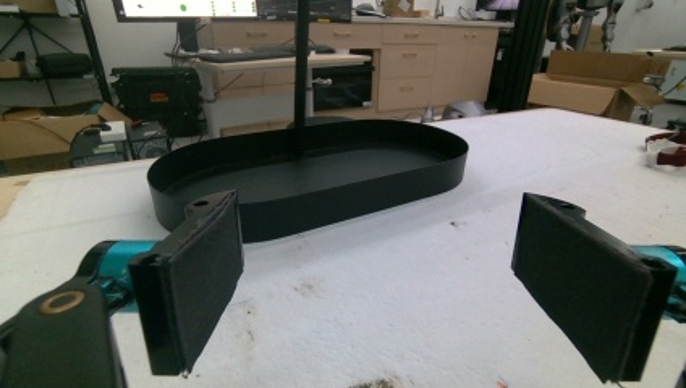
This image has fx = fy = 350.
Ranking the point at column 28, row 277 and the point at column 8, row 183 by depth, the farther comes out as the point at column 8, row 183.
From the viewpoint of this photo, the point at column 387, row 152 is 45 cm away.
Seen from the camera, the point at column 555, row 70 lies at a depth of 202 cm.
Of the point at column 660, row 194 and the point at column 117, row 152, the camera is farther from the point at column 117, row 152.
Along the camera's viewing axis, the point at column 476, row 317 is 19 cm out.
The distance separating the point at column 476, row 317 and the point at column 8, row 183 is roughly 45 cm.
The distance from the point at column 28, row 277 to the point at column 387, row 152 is 36 cm.
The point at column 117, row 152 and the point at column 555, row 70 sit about 230 cm from each other.
